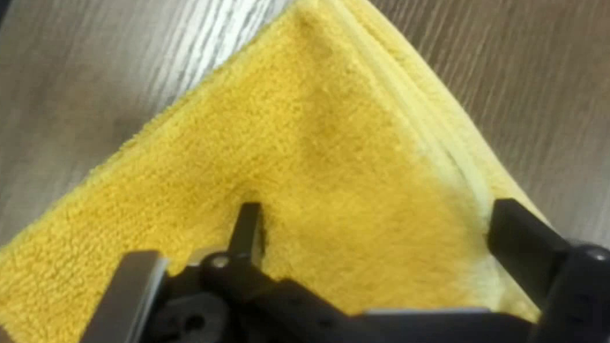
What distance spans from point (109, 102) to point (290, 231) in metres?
0.087

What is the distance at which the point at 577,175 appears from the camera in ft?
0.582

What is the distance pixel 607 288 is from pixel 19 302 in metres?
0.180

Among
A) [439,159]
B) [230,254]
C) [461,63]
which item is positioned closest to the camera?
[230,254]

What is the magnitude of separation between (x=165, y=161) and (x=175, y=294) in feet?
0.207

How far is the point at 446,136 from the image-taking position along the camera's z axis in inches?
6.10

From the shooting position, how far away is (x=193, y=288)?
0.355 feet

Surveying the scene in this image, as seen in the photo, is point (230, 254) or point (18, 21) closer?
point (230, 254)

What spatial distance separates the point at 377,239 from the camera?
156 mm

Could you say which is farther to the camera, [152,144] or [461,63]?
[461,63]

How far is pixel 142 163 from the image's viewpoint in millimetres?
154

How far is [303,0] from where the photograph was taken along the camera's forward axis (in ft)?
0.509

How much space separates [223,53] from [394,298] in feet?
0.381

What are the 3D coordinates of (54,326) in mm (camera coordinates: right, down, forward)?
(-90, 56, 153)

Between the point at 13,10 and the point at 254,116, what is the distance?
0.105m

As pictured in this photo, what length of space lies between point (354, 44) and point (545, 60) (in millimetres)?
87

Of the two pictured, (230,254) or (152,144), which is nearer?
(230,254)

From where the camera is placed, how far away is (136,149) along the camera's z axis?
0.156 m

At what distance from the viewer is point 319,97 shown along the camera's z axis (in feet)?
0.512

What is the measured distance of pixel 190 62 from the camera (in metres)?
0.169

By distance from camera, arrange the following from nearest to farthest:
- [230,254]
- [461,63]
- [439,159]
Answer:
[230,254] → [439,159] → [461,63]

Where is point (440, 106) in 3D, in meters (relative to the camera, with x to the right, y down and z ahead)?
(0.051, -0.024, 0.158)

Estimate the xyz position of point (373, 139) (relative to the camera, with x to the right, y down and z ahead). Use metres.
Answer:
(0.025, -0.012, 0.153)
